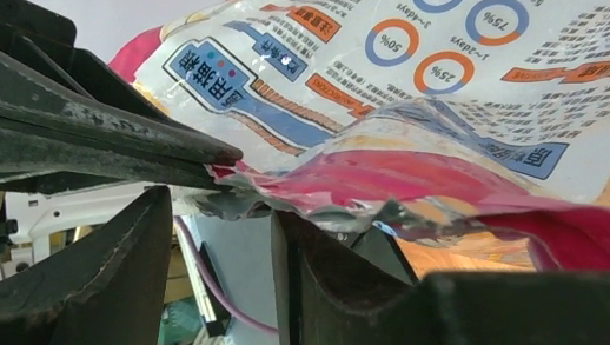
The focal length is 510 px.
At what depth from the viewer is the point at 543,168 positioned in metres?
0.132

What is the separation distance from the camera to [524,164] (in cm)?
13.8

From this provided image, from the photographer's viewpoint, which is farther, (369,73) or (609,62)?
(369,73)

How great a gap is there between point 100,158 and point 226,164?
0.033 meters

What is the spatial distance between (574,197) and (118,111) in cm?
10.6

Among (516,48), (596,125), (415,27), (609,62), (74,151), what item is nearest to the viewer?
(74,151)

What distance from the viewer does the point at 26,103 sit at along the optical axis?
0.107 metres

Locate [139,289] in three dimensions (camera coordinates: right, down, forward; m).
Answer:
(-0.033, 0.023, 0.100)

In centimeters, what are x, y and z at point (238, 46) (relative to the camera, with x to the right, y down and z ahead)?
(-3.5, -6.7, 26.1)

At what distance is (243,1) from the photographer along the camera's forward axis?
0.301 m

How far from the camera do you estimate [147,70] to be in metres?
0.279

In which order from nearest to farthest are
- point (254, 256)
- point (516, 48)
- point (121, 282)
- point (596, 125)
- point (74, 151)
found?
point (121, 282) → point (74, 151) → point (596, 125) → point (516, 48) → point (254, 256)

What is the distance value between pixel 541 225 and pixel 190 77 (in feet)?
0.670

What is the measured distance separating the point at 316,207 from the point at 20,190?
0.096 meters

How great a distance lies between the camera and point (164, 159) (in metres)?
0.124

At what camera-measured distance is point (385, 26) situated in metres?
0.240

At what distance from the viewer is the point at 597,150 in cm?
12.7

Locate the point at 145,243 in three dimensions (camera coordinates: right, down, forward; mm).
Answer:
(-34, 15, 106)

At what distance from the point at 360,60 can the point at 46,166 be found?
165mm

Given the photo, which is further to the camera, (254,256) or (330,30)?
(254,256)

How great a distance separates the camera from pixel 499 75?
0.207 metres

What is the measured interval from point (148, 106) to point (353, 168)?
0.214 ft

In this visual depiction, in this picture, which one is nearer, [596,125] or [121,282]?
[121,282]
